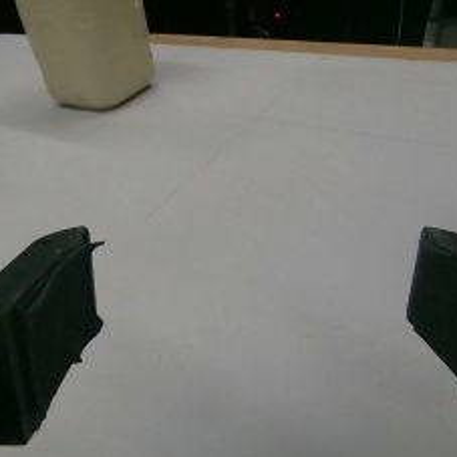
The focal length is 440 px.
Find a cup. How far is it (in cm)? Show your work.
Position in the image: (85, 49)
Opposite edges: (35, 55), (151, 55)
Span in the image = 151 − 35 = 116 px
True span ≈ 9.7 cm
Distance = focal length × true span ÷ span in the image = 440 × 9.7 ÷ 116 = 36.8 cm
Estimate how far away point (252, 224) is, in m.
0.23
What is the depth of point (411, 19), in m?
1.48
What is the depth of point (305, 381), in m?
0.16
